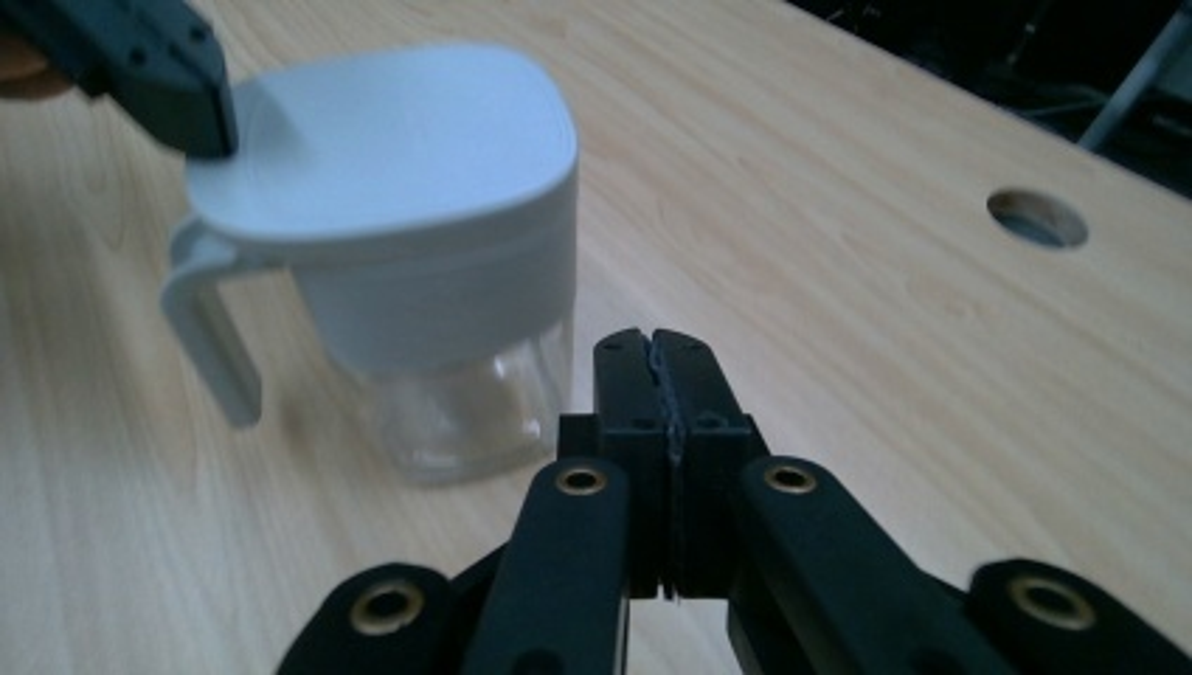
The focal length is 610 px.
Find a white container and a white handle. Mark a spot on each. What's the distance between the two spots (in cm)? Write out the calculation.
White container: pixel (392, 189), depth ≈ 12.7 cm
White handle: pixel (209, 260), depth ≈ 14.2 cm
Difference across the image ≈ 5.0 cm
Depth difference = 14.2 − 12.7 = 1.5 cm
Total distance = √(difference across the image² + depth difference²) = √(5.0² + 1.5²) = 5.2 cm
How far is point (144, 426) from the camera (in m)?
0.219
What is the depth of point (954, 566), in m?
0.201
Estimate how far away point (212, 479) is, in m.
0.207
